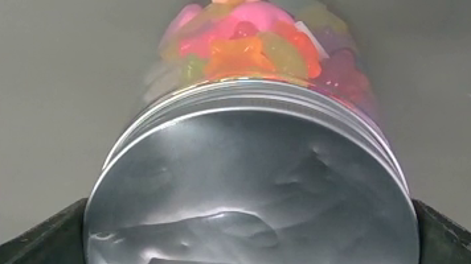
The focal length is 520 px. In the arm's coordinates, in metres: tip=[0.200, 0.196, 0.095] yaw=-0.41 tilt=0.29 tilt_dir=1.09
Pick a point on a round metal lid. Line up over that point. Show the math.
Round metal lid: pixel (253, 239)
Going straight down, the gripper lands at: (252, 211)
Gap right in the picture ≈ 0.000 m
Gap up in the picture ≈ 0.014 m (as if seen from straight overhead; perspective puts the point's pixel below the landing spot)
Picture right, in the arm's axes = (cos(yaw), sin(yaw)) = (cos(-0.41), sin(-0.41)) = (0.917, -0.399)
Picture up, in the arm's axes = (-sin(yaw), cos(yaw)) = (0.399, 0.917)
Move = gap right · picture right + gap up · picture up = 0.000 · (0.917, -0.399) + 0.014 · (0.399, 0.917) = (0.006, 0.013) m
New position = tip + move = (0.200, 0.196) + (0.006, 0.013) = (0.206, 0.209) m
Distance to move = √(0.006² + 0.013²) = 0.014 m
Already lined up (within 0.02 m)? 0.014 < 0.02, so yes
